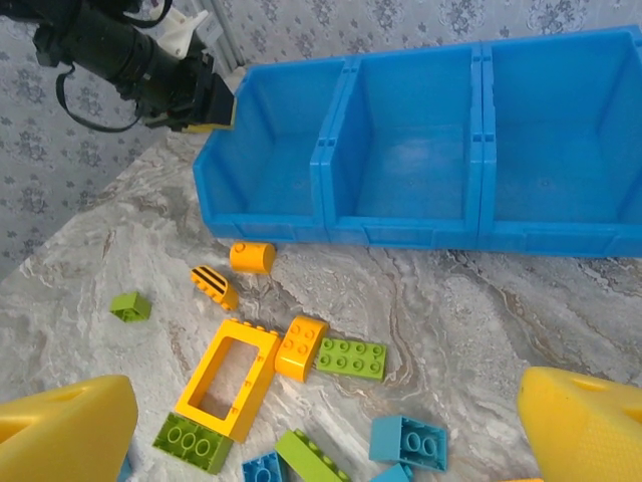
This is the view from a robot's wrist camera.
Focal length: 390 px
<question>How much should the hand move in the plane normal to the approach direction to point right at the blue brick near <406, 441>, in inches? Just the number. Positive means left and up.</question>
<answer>-2.5, -7.6</answer>
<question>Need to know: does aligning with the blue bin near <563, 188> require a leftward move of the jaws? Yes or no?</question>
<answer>no</answer>
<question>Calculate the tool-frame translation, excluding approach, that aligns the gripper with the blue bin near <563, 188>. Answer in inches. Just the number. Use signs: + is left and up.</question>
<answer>-10.5, -2.3</answer>
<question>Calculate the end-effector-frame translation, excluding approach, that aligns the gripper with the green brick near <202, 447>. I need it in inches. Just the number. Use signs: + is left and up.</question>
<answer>+4.2, -9.5</answer>
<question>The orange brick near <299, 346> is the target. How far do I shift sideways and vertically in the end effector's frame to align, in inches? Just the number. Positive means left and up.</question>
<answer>+0.9, -7.1</answer>
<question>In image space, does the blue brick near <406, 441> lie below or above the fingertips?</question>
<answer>below</answer>
